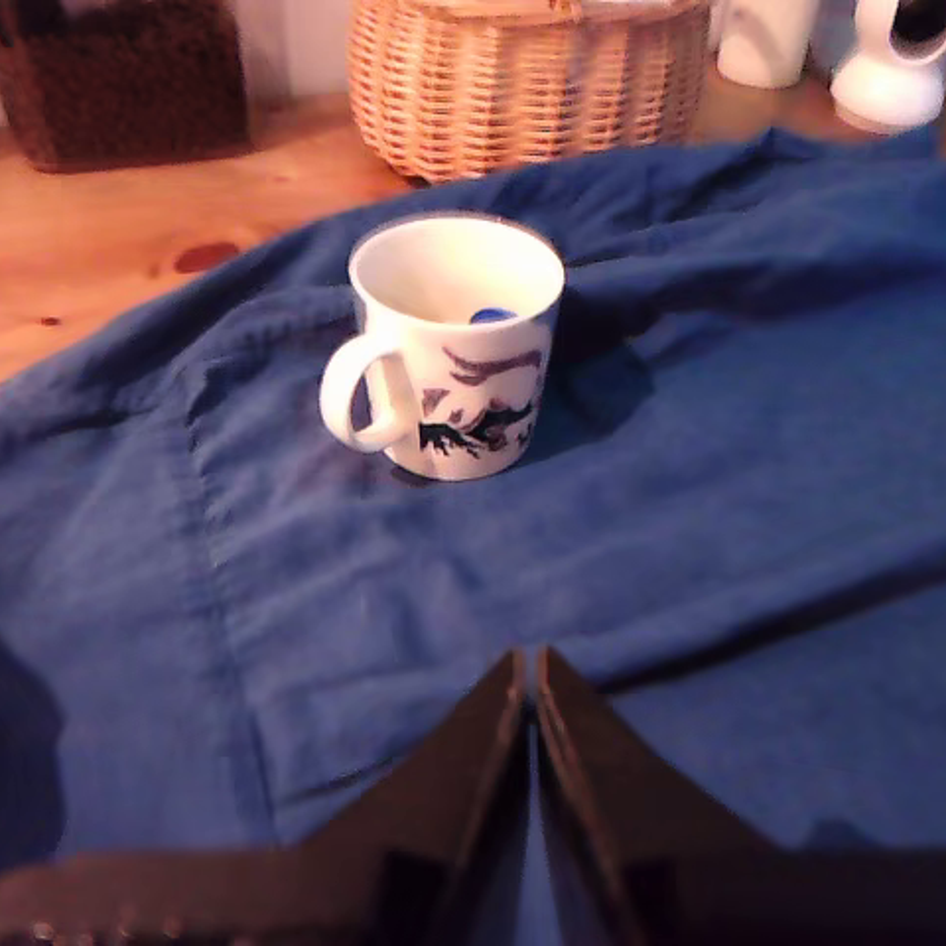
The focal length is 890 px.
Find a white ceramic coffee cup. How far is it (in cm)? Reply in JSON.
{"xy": [456, 345], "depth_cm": 32.0}
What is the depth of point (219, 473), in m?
0.357
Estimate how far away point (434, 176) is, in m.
0.538
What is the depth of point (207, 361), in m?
0.384
